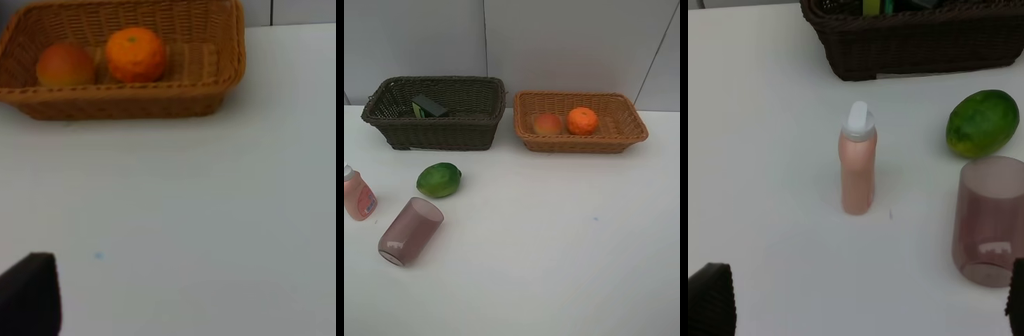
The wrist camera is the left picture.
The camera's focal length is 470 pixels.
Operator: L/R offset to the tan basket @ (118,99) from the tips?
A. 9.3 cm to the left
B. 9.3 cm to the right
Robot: A. 9.3 cm to the left
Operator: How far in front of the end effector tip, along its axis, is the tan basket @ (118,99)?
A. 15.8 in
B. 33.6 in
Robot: A. 15.8 in
